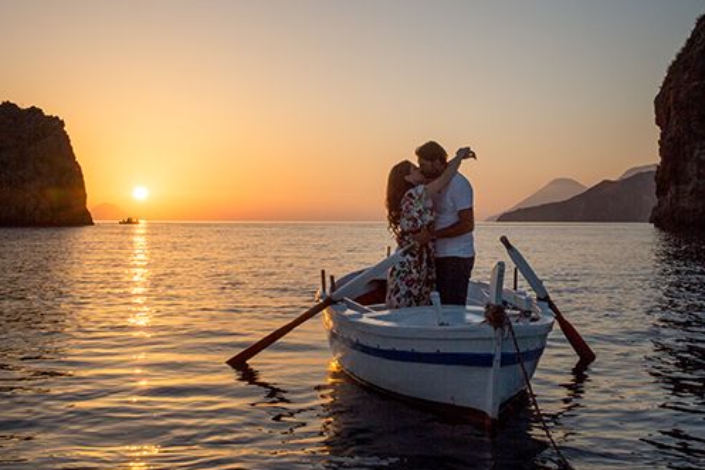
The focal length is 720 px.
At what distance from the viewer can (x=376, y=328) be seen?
11188mm

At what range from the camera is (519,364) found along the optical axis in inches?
390

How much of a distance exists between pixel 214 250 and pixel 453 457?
74426 mm

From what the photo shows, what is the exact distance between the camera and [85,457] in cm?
931

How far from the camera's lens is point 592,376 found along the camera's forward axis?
13785 mm

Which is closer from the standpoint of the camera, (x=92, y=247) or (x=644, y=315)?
(x=644, y=315)

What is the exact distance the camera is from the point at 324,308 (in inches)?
564

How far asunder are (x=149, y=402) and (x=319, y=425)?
3158 millimetres

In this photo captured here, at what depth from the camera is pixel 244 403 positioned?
40.0ft

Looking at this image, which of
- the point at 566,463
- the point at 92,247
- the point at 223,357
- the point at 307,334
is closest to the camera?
the point at 566,463

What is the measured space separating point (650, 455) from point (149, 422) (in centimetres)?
694

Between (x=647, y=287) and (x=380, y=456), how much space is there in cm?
2565

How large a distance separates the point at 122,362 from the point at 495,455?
958 cm

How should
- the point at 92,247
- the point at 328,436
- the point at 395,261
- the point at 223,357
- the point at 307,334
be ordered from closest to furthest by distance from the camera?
the point at 328,436
the point at 395,261
the point at 223,357
the point at 307,334
the point at 92,247

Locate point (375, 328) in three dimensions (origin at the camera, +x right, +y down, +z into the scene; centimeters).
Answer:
(37, 144, 1124)

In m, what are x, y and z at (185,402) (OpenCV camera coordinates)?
(-2.70, 2.72, 12.31)

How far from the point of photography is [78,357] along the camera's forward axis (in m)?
16.8

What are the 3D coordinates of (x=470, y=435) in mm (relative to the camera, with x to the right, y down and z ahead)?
(1596, 2684, 9770)

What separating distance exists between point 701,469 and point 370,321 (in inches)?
205

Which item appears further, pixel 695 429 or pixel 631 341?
pixel 631 341

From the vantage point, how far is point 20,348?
17.9 m

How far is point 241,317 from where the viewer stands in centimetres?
2355

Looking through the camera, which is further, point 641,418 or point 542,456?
point 641,418
